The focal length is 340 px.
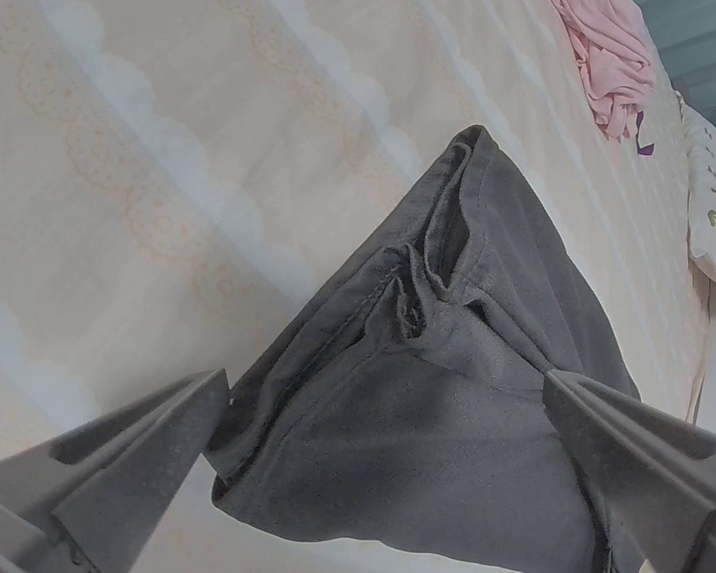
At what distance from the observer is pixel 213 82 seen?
10.2 centimetres

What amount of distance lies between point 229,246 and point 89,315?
48mm

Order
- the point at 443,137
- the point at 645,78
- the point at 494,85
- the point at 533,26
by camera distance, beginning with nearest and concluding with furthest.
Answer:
the point at 443,137, the point at 494,85, the point at 533,26, the point at 645,78

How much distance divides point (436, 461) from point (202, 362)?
101 millimetres

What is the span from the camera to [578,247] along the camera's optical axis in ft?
0.793

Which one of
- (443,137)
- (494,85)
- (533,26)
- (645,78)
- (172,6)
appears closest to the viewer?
(172,6)

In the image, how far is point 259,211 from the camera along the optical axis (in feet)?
0.378

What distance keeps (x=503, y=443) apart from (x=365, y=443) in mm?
80

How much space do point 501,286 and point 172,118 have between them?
5.97 inches

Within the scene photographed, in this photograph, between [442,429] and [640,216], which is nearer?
[442,429]

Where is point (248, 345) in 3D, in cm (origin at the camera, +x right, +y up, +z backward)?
(-3.6, -2.0, -11.5)

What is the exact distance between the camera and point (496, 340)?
159mm

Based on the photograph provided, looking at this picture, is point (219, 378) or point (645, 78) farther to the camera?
point (645, 78)

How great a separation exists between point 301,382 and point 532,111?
0.230m

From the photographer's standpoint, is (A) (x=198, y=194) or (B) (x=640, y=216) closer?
(A) (x=198, y=194)

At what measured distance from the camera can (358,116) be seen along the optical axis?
5.28 inches

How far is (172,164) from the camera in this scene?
0.320 ft

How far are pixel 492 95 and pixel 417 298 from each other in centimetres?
14.4

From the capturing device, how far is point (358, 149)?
0.136 metres

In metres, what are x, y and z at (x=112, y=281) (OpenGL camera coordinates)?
(-0.072, -0.001, -0.091)

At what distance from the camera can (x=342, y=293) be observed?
0.127 metres

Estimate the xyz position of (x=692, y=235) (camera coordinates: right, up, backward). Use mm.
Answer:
(721, 72, -545)

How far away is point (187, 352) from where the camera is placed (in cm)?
10.4
